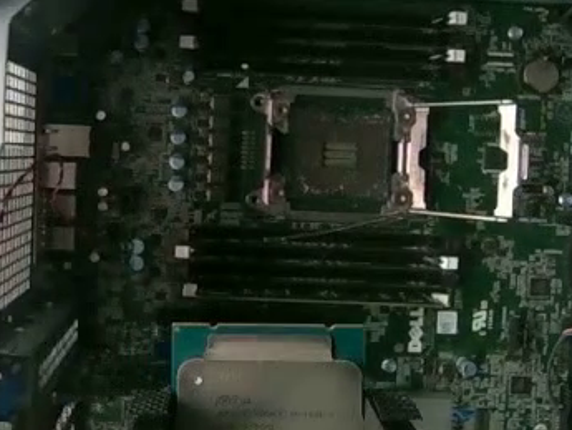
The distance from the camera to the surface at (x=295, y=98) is 37.5 centimeters.
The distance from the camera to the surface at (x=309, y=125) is 37.7 centimeters.
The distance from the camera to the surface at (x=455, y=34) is 37.1 centimeters.
